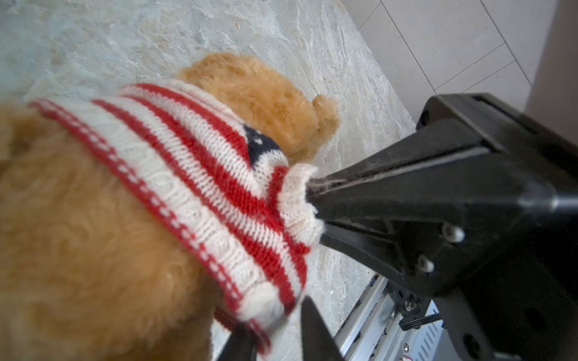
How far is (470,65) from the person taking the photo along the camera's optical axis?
428 millimetres

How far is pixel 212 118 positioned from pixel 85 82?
0.676ft

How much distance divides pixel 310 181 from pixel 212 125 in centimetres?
4.7

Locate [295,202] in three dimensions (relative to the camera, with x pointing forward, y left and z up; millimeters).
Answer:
(76, -6, -4)

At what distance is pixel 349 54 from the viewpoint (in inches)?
17.21

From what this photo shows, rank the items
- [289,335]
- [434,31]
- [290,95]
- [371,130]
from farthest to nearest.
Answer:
[434,31]
[371,130]
[289,335]
[290,95]

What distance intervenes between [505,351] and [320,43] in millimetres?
461

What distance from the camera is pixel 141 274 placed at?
6.1 centimetres

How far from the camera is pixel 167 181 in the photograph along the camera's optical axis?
0.067 meters

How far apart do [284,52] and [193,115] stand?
0.326m

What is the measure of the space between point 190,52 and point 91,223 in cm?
27.1

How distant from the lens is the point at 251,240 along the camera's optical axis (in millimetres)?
73

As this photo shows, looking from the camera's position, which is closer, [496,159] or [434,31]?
[496,159]

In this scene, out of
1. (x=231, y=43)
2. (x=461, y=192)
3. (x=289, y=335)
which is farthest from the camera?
(x=231, y=43)

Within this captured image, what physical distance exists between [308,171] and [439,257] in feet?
0.201

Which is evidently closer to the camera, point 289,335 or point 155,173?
point 155,173

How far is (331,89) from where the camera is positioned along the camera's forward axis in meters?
0.372

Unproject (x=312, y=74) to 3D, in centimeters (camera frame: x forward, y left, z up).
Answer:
(35.7, -5.9, 19.6)

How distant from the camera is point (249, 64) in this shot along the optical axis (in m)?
0.130

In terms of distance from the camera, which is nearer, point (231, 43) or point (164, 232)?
point (164, 232)

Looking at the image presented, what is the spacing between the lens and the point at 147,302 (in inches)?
2.43

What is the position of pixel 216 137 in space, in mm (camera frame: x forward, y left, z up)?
(79, 25, 20)

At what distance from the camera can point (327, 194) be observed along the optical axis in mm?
84
